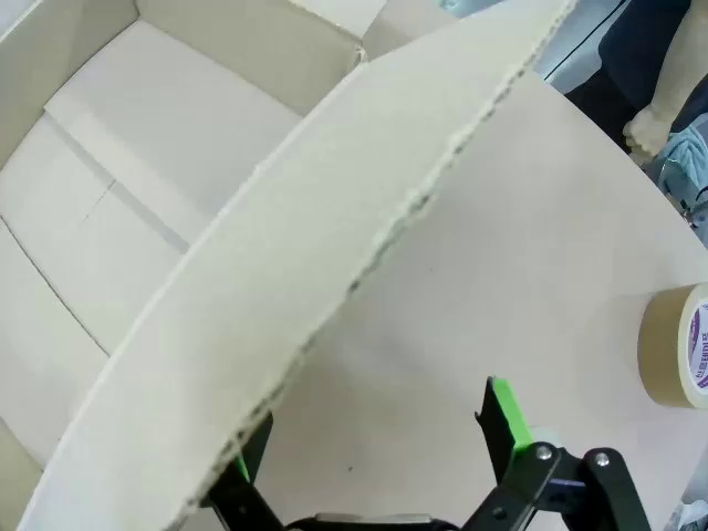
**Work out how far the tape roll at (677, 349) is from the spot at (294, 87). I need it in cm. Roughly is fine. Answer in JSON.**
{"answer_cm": 35}

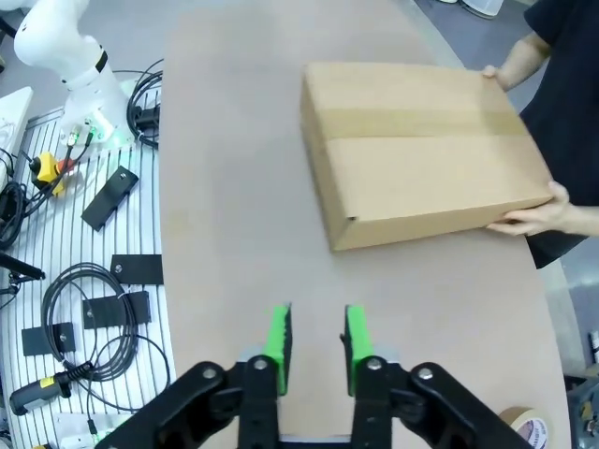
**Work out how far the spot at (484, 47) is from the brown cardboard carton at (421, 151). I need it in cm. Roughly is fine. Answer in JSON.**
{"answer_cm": 244}

